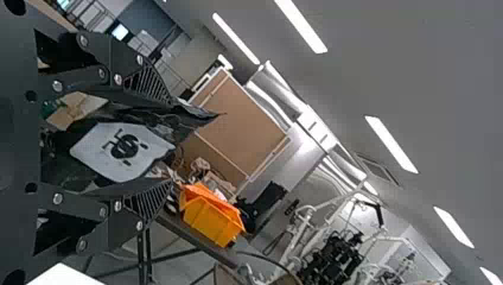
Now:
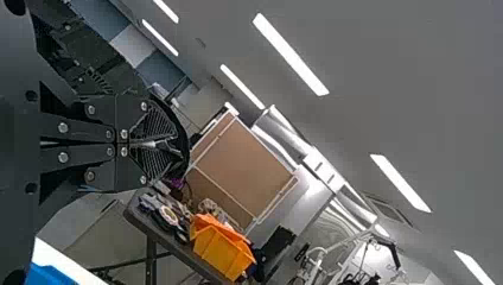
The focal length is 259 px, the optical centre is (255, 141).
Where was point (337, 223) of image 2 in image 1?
[327, 179]
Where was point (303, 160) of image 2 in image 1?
[297, 119]
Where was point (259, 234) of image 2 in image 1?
[251, 190]
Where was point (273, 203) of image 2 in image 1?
[265, 162]
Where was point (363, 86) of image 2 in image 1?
[365, 45]
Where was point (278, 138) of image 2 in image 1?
[272, 95]
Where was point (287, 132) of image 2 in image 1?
[282, 89]
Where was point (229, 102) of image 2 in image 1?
[222, 55]
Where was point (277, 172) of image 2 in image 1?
[270, 132]
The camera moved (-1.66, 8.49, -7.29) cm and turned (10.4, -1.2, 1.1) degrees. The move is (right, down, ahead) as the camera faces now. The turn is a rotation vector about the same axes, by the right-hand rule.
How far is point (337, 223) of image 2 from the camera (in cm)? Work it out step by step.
In image 1: (327, 179)
Lens distortion: small
Corrected for the turn = (327, 179) rotated by (-10.4, 1.2, -1.1) degrees = (337, 228)
Parallax in y = 228 − 223 = 5 px, too small to triangulate
Estimated depth ≈ 482.6 cm
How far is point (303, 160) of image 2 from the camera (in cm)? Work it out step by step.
In image 1: (297, 119)
Lens distortion: small
Corrected for the turn = (297, 119) rotated by (-10.4, 1.2, -1.1) degrees = (303, 165)
Parallax in y = 165 − 160 = 5 px, too small to triangulate
Estimated depth ≈ 446.4 cm
